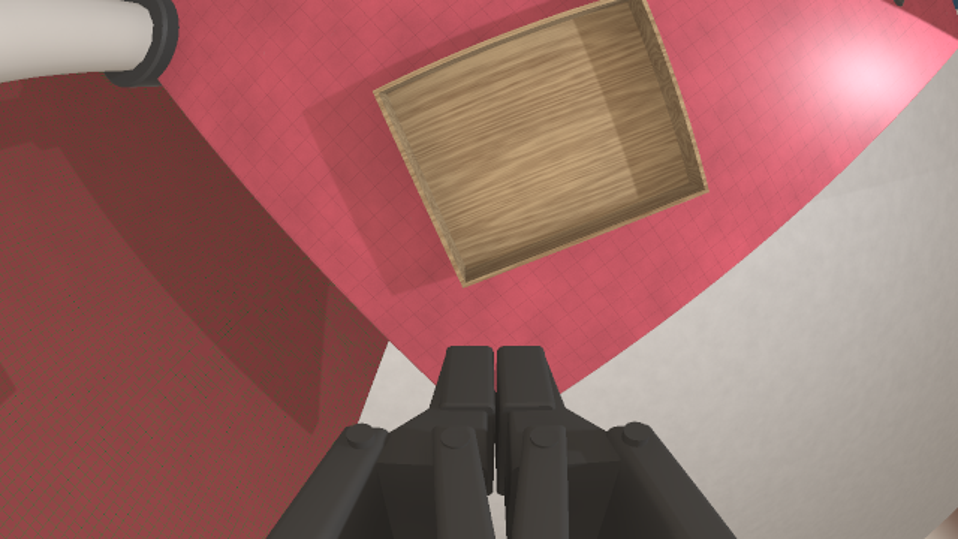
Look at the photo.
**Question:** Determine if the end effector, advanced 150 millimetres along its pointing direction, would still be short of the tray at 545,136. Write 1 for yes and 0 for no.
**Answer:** 1

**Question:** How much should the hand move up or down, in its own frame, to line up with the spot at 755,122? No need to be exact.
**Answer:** 52 millimetres up

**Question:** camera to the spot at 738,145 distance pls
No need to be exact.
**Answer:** 321 millimetres

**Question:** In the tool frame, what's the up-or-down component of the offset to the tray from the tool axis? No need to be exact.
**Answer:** 26 millimetres up

